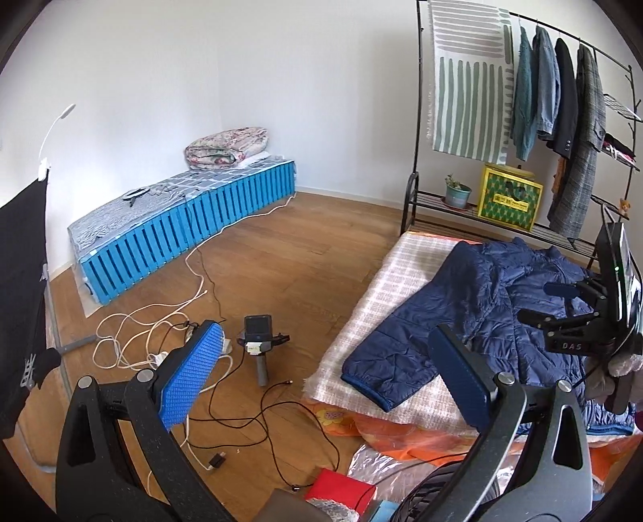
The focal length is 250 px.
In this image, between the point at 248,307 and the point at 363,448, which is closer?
the point at 363,448

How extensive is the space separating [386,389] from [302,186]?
1.97m

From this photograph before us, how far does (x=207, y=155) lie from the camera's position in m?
1.91

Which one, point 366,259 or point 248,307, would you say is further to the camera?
point 366,259

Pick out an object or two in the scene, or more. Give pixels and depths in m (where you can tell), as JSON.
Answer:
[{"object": "blue slatted platform", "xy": [193, 224], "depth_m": 1.387}, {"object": "yellow box", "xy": [510, 200], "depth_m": 0.970}, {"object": "clothes rack", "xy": [563, 121]}]

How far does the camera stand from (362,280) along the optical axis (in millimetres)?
1117

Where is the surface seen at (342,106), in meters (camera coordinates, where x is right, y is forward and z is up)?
(0.155, 1.587, 1.105)

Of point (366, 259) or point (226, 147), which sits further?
point (226, 147)

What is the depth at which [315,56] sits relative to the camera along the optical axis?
146.2 centimetres

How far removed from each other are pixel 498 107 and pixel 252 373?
5.138ft

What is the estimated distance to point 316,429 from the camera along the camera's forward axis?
55.9 cm

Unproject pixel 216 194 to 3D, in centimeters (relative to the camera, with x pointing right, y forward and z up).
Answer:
(-68.8, 148.9, 40.6)

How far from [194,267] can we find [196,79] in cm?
205.3

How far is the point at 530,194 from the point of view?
2.908 ft

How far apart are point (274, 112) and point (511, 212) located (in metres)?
1.96

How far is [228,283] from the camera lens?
3.655 ft

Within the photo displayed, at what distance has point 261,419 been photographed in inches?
22.73

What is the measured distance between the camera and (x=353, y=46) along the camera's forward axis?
129.1 centimetres
